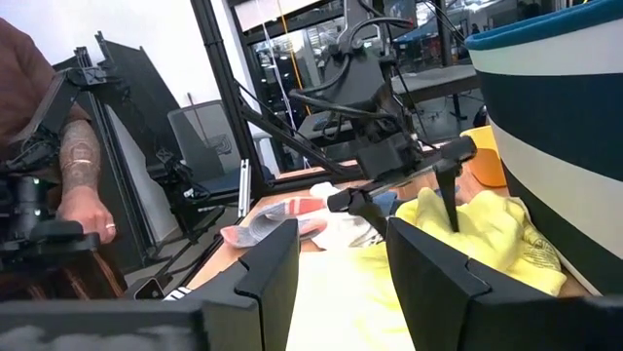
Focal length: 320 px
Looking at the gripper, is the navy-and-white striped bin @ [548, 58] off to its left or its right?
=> Right, that's it.
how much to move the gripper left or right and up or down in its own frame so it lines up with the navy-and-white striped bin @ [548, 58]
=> Shift 132 mm to the right and 55 mm up.
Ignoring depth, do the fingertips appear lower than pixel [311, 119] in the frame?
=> Yes.
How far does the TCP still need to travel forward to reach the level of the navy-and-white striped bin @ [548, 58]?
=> 113 mm ahead.
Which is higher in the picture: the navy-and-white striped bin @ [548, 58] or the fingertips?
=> The navy-and-white striped bin @ [548, 58] is higher in the picture.
